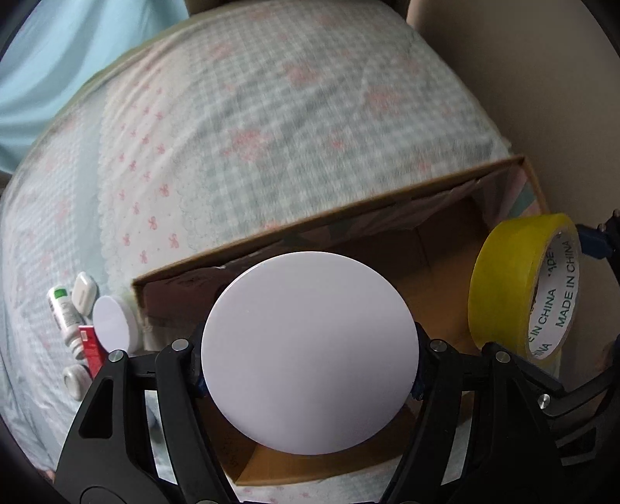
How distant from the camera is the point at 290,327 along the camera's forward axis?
0.217 ft

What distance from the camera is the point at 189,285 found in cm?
16.5

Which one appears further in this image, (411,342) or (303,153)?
(303,153)

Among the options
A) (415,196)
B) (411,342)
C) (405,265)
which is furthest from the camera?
(405,265)

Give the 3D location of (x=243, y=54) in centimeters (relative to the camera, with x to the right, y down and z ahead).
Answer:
(-9.9, -27.0, 26.5)

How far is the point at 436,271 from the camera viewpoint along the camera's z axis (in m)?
0.21

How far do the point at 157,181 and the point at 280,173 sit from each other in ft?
0.49

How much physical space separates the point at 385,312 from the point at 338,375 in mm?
24

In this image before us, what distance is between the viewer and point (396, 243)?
0.22 metres

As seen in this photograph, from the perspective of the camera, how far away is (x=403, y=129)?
9.47 inches

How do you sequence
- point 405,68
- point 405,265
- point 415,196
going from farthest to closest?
1. point 405,68
2. point 405,265
3. point 415,196

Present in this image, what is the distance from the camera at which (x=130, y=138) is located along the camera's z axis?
24.7cm

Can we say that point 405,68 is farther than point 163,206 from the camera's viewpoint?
Yes

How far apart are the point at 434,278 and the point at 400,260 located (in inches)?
1.71

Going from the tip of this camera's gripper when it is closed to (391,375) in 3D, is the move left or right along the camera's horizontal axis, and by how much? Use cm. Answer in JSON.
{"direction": "right", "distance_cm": 2.5}

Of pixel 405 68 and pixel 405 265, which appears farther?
pixel 405 68

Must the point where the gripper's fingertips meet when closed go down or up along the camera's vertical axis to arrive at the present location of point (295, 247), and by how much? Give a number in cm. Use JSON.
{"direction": "up", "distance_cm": 2.8}

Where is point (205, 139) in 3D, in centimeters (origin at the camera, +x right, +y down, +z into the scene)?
(-12.3, -11.5, 24.3)

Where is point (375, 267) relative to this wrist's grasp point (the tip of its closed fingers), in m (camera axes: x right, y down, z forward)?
(0.060, -0.007, 0.085)

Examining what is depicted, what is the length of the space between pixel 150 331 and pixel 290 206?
165 mm

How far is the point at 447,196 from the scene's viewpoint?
0.484 ft

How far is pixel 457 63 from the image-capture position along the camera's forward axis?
1.270 feet

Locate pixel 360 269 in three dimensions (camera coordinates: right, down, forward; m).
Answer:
(0.016, 0.010, 0.074)

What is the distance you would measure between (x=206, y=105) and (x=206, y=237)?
173mm

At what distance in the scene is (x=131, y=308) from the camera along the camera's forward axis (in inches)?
7.79

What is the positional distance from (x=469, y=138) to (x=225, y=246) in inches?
11.88

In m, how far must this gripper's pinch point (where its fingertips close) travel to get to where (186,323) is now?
0.10
